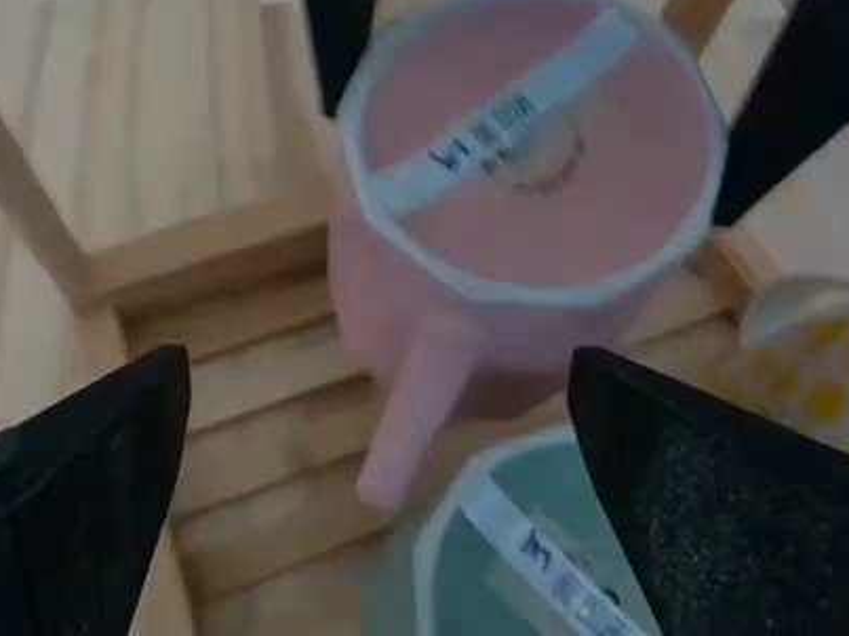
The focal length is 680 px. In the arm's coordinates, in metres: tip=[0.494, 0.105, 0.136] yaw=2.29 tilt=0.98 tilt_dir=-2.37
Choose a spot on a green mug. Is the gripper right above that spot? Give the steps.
Green mug: at (559, 552)
Where the gripper would land: (394, 476)
Error right in the image ≈ 0.030 m
Error up in the image ≈ -0.017 m
Image right, in the arm's axes = (cos(yaw), sin(yaw)) = (cos(2.29), sin(2.29)) = (-0.659, 0.752)
Image up, in the arm's axes = (-sin(yaw), cos(yaw)) = (-0.752, -0.659)
Move = error right × image right + error up × image up = 0.030 × (-0.659, 0.752) + (-0.017) × (-0.752, -0.659) = (-0.007, 0.034) m
Goal = tip + move = (0.494, 0.105) + (-0.007, 0.034) = (0.487, 0.139) m
Length of the move = √((-0.007)² + 0.034²) = 0.035 m
Lined up (within 0.02 m)? 0.035 ≥ 0.02, so no
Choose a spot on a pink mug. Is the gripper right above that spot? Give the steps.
Pink mug: at (527, 129)
Where the gripper would land: (394, 476)
Error right in the image ≈ 0.028 m
Error up in the image ≈ 0.049 m
Image right, in the arm's axes = (cos(yaw), sin(yaw)) = (cos(2.29), sin(2.29)) = (-0.659, 0.752)
Image up, in the arm's axes = (-sin(yaw), cos(yaw)) = (-0.752, -0.659)
Move = error right × image right + error up × image up = 0.028 × (-0.659, 0.752) + 0.049 × (-0.752, -0.659) = (-0.055, -0.011) m
Goal = tip + move = (0.494, 0.105) + (-0.055, -0.011) = (0.439, 0.094) m
Length of the move = √((-0.055)² + (-0.011)²) = 0.056 m
Lined up (within 0.02 m)? 0.056 ≥ 0.02, so no
